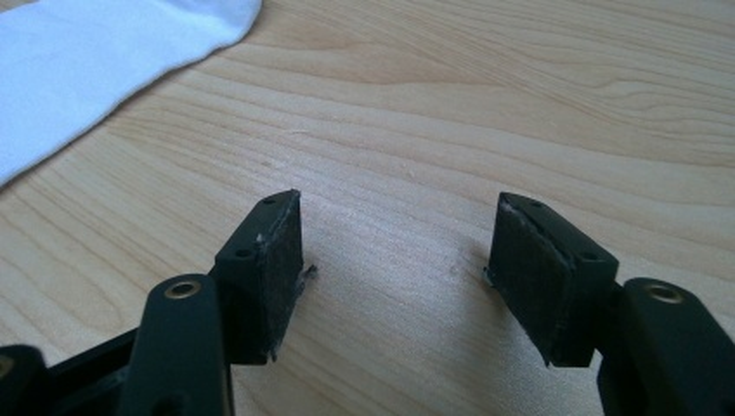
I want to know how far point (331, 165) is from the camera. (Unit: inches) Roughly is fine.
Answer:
Depth: 5 inches.
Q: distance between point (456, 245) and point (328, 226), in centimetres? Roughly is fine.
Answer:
About 4 centimetres.
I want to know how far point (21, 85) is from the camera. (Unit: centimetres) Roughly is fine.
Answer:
It's about 14 centimetres away.
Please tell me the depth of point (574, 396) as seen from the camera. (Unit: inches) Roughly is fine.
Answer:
About 4 inches from the camera.
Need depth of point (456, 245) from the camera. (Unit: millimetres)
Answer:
Somewhere near 110 millimetres.
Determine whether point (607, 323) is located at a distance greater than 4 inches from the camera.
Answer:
no
